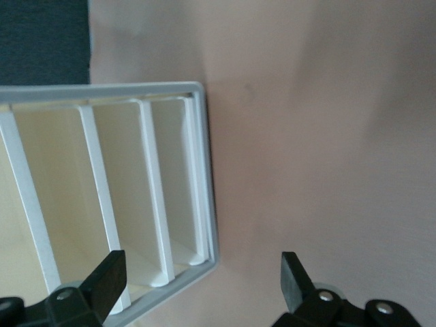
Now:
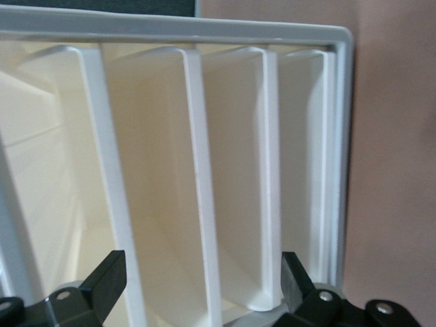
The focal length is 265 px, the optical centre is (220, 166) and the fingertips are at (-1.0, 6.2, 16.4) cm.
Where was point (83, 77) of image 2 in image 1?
[0, 133]
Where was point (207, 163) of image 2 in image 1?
[105, 183]
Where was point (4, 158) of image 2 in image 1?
out of view
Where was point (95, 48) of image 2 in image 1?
[8, 111]
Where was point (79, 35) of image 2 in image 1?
out of view
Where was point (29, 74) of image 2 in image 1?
out of view
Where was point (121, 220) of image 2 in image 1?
[39, 233]
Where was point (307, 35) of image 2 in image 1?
[170, 89]
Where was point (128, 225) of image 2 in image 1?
[46, 236]
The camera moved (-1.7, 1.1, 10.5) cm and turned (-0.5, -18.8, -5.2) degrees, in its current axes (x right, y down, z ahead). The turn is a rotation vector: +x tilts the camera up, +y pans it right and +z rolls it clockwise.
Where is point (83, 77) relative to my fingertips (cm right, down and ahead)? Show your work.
In image 1: (0, 133)
Lens distortion: small
With the camera's turn undone = (0, 133) rotated by (0.5, 18.8, 5.2) degrees = (122, 124)
Parallax in y = 124 - 77 = 47 px
Pixels from centre = 124 - 166 = -42 px
Depth = (focal length · move down - pixels from centre · move ahead) / parallax = (265 · 1.1 - (-42) · 10.5) / 47 = (291.5 - (-441)) / 47 = 732.5 / 47 = 15.6 cm
Right of the camera = (x - centre x) · depth / focal length = (83 - 220) · 15.6 / 265 = -8.1 cm
Down from the camera = (y - centre y) · depth / focal length = (77 - 166) · 15.6 / 265 = -5.2 cm
From the fingertips = (right, down, depth) - fingertips = (-8.1, -5.2, 15.6) - (-1.0, 6.2, 16.4) = (-7.1, -11.4, -0.8) cm
If I closed now, would that point be between the fingertips? no
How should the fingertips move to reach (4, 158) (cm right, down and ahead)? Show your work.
In image 1: out of view, so can't triangulate
Estimated depth ≈ 16.1 cm
Right of the camera ≈ -13.3 cm
Down from the camera ≈ -0.5 cm
From the fingertips = (right, down, depth) - fingertips = (-13.3, -0.5, 16.1) - (-1.0, 6.2, 16.4) = (-12.3, -6.7, -0.3) cm
If I closed now, would that point be between the fingertips? no
